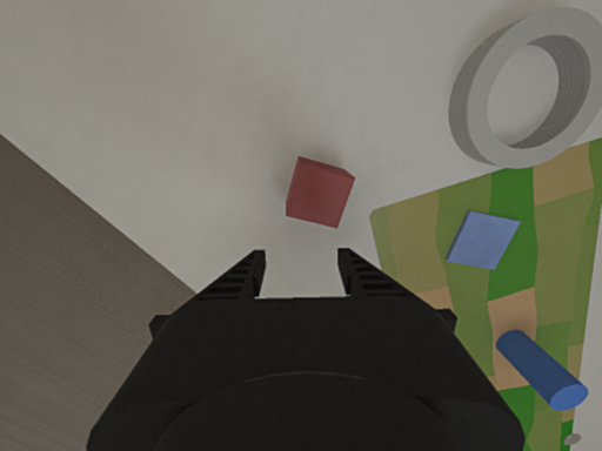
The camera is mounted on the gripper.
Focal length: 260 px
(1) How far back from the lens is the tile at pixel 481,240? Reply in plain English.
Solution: Somewhere near 25.6 centimetres.
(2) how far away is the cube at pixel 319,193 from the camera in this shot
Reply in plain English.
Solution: Maybe 19.1 centimetres.
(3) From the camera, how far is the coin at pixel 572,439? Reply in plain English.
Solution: It's 39.6 centimetres away.
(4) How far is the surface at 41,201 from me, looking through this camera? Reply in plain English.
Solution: Approximately 51.1 centimetres.
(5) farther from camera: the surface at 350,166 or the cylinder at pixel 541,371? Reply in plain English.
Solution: the cylinder at pixel 541,371
